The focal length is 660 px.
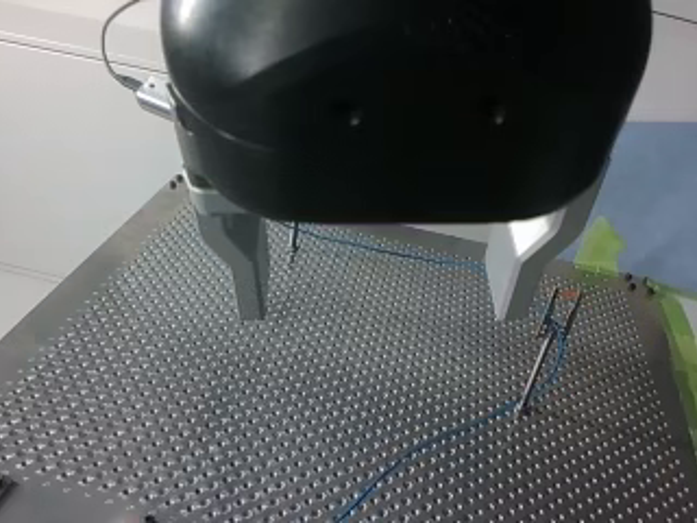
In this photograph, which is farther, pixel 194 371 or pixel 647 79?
pixel 647 79

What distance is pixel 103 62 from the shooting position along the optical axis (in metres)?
1.577

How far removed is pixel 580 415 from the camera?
2.562ft

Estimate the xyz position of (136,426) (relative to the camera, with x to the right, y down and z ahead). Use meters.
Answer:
(-0.214, 0.166, 0.658)

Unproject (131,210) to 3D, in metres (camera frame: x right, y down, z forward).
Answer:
(-0.585, -0.138, 1.779)

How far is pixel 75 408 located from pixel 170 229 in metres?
0.388

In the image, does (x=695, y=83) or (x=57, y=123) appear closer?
(x=695, y=83)

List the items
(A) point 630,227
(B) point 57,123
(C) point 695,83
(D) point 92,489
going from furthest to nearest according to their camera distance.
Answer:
(B) point 57,123
(C) point 695,83
(A) point 630,227
(D) point 92,489

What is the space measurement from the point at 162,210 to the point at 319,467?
0.553m

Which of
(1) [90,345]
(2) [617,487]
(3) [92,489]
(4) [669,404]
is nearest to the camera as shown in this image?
(3) [92,489]

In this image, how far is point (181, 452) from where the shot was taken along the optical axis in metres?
0.638

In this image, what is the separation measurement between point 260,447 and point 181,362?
153mm

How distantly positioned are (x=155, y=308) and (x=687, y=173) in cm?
107.9

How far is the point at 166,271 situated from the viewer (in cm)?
90.1

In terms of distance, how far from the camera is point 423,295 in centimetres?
95.3

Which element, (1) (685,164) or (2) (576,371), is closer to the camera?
(2) (576,371)

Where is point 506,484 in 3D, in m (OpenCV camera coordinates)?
(0.160, 0.227, 0.671)

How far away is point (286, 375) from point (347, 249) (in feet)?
1.050

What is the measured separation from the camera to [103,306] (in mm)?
813

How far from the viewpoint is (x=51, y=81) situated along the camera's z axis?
5.346 ft

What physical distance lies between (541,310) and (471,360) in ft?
0.609

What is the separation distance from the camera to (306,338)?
2.693 ft

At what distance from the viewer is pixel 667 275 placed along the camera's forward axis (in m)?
1.218
